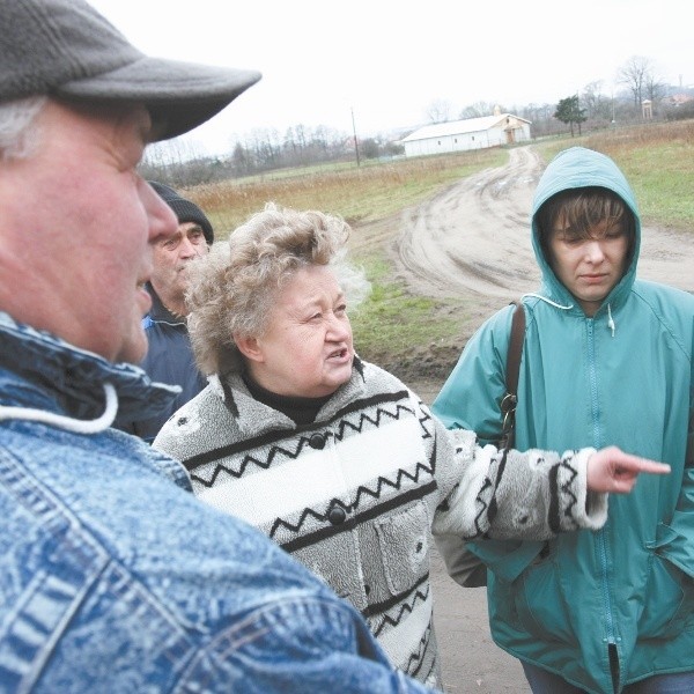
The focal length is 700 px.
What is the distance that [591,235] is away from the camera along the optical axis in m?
2.30

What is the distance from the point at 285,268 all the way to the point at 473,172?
27705mm

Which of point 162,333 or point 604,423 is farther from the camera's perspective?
point 162,333

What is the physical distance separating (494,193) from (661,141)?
1044 cm

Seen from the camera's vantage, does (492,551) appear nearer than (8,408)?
No

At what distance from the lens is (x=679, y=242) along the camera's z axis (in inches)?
440

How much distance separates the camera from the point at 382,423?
199 cm

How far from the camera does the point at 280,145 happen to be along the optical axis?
79.7m

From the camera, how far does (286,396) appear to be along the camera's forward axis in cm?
201

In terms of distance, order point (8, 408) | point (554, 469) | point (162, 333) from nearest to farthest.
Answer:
1. point (8, 408)
2. point (554, 469)
3. point (162, 333)

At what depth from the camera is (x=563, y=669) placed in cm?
221

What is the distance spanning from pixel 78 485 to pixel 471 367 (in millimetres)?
1743

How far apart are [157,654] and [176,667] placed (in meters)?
0.02

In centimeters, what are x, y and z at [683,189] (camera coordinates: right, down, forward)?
(746, -350, 1548)

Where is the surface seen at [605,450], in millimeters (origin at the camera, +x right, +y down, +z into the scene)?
(710, 284, 1916)

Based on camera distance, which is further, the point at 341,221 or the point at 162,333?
the point at 162,333

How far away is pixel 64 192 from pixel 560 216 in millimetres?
1857

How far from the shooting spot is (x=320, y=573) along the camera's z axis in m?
1.84

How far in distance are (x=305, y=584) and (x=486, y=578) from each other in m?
1.85

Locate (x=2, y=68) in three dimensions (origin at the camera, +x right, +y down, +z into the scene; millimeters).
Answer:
(-393, -318, 797)

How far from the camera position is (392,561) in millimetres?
1929

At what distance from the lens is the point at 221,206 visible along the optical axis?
2084 centimetres

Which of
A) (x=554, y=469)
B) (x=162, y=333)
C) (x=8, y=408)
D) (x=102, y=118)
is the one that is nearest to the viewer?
(x=8, y=408)
